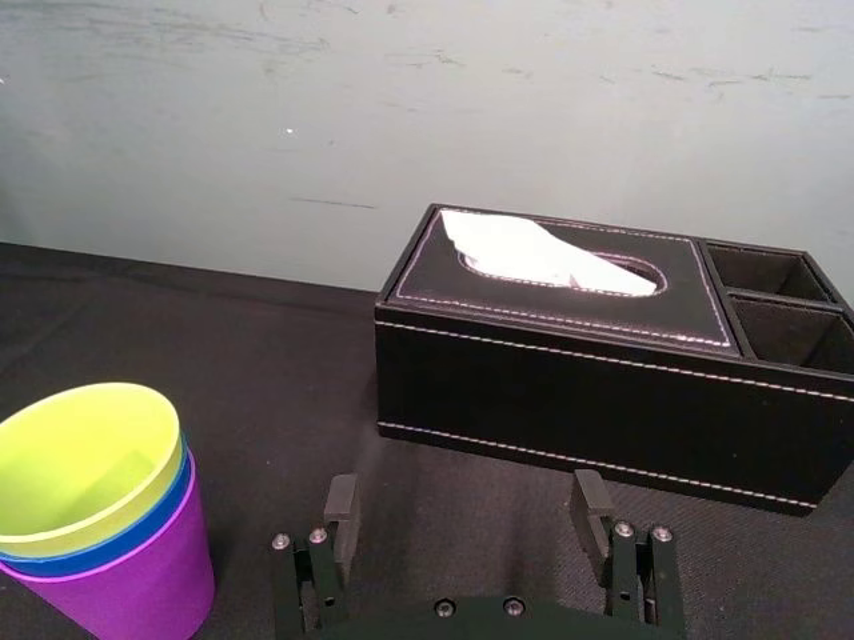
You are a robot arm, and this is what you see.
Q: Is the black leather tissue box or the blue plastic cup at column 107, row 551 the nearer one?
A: blue plastic cup
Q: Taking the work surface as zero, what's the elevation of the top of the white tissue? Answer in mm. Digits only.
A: 114
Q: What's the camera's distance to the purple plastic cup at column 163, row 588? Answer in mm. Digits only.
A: 186
